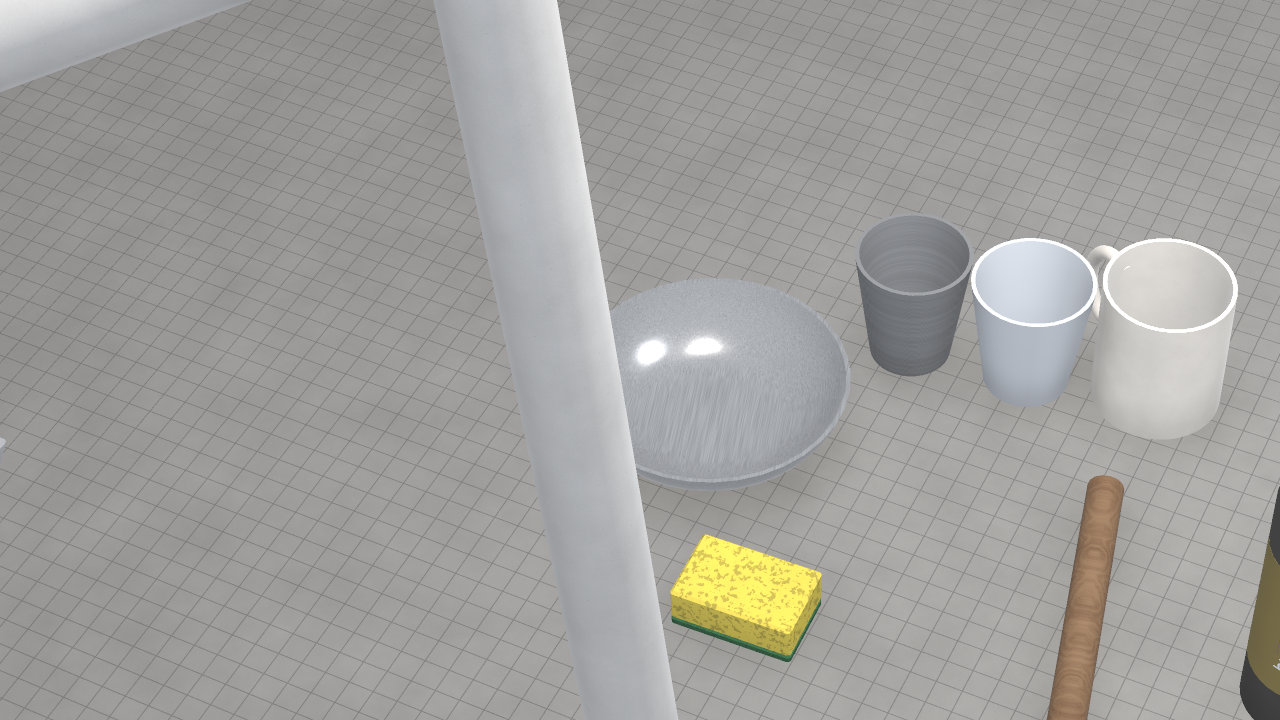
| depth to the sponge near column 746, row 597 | 1.8 metres |
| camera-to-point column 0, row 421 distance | 2.0 metres |
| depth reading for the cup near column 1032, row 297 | 2.0 metres |
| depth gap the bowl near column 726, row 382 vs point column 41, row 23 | 0.8 metres |
